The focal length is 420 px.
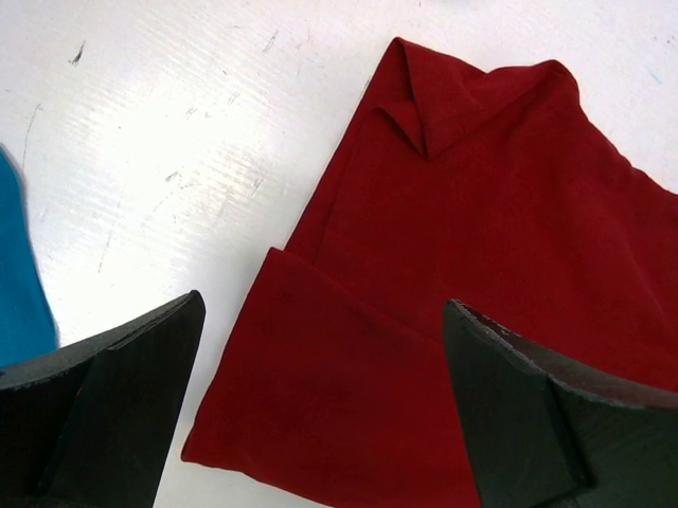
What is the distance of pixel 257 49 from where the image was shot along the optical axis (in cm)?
25.0

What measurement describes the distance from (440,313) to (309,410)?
0.110 m

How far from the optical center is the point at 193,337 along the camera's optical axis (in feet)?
0.460

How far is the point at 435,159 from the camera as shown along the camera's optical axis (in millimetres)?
280

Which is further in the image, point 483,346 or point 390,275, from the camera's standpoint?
point 390,275

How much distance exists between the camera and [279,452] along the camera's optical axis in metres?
0.265

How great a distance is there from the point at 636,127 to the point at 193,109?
335 mm

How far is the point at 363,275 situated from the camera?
10.78 inches

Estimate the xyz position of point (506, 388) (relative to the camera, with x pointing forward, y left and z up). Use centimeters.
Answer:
(9.2, -3.8, -3.0)

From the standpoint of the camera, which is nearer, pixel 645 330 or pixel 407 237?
pixel 407 237

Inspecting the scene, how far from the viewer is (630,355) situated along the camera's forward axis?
0.333 m

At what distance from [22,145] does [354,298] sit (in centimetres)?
20.8

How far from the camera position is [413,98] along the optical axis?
27.0 centimetres

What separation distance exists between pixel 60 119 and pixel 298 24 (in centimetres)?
14.8

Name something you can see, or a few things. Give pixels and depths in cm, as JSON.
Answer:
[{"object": "red cloth", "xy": [456, 243], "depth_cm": 29.0}]

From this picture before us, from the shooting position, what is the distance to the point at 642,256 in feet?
1.088

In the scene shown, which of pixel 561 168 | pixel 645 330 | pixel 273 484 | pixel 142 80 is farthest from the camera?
pixel 645 330

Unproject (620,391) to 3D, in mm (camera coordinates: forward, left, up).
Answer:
(70, -48, -23)
